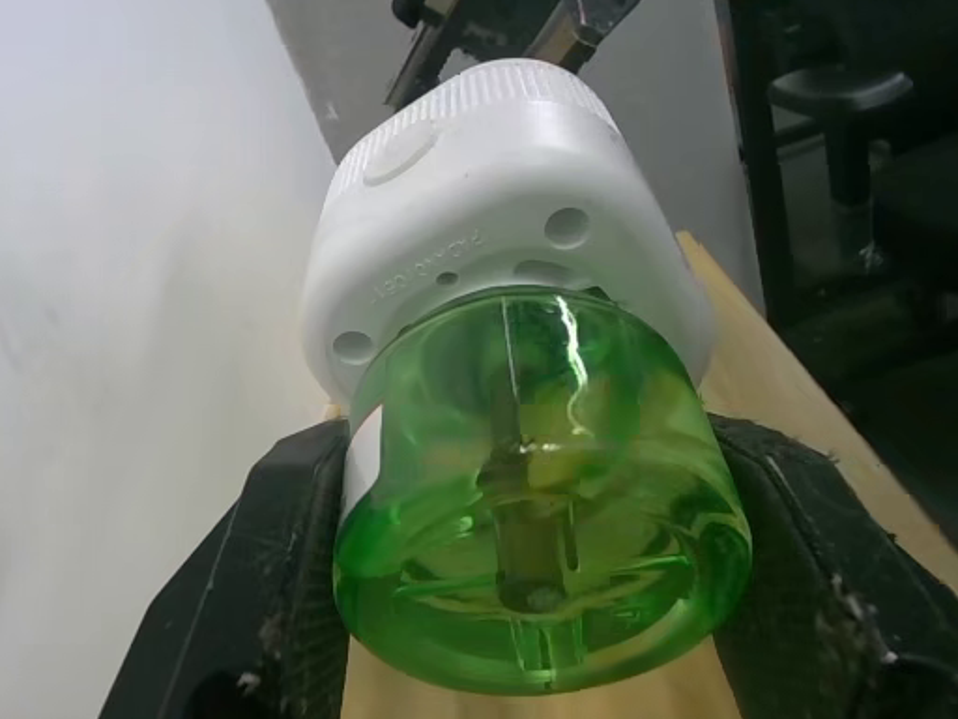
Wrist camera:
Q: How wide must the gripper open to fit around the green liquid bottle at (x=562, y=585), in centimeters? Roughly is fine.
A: 4
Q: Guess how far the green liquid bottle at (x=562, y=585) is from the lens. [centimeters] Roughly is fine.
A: 7
